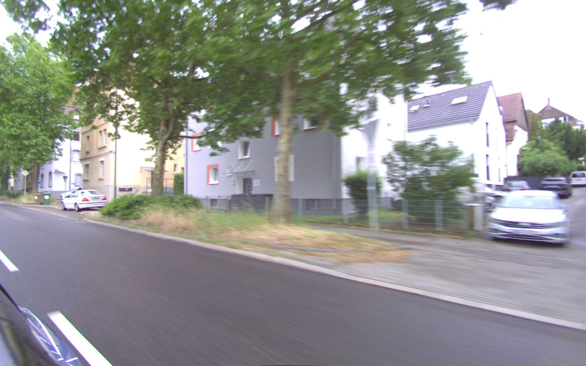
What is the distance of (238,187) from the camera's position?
22.0 metres

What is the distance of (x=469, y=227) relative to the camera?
1003 centimetres

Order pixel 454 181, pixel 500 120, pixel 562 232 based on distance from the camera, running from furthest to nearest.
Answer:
pixel 500 120
pixel 454 181
pixel 562 232

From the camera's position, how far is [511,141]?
33230 millimetres

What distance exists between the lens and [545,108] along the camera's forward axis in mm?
64032

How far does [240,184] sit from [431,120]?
18.0 metres

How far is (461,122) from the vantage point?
25.1 m

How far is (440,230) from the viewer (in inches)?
418

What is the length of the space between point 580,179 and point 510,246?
132ft

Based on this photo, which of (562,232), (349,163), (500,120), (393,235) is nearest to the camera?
(562,232)

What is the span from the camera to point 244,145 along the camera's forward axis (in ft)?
72.7

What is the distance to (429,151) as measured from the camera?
12.1 m

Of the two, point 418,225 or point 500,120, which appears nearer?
point 418,225

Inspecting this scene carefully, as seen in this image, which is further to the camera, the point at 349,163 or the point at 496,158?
the point at 496,158

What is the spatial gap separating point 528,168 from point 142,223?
116ft

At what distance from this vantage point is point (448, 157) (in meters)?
10.6

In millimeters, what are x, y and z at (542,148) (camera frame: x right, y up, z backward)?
(27495, 3559, -32919)

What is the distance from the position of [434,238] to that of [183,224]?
312 inches

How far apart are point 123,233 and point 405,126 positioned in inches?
803

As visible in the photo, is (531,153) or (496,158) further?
(531,153)

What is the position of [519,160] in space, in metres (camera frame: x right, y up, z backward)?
(27.02, 2.46, -35.67)

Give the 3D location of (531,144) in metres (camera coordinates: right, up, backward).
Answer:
(29.02, 4.40, -36.34)

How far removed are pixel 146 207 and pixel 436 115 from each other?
2571cm
